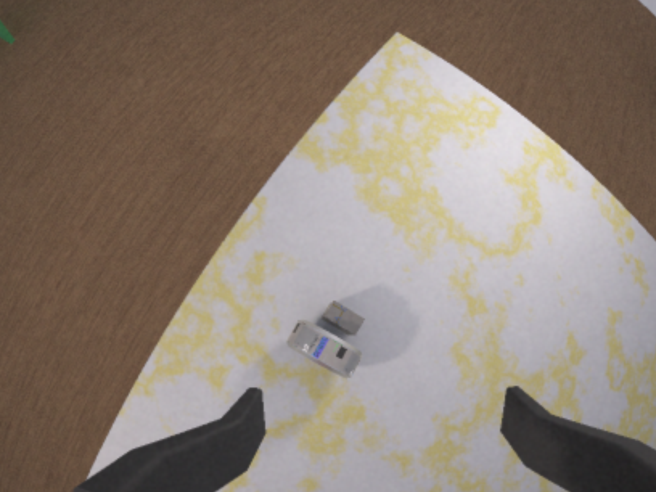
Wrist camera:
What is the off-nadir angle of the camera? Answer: ~14°
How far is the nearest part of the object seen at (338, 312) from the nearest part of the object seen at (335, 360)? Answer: ~13 mm
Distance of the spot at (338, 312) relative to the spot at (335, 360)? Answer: ~59 mm
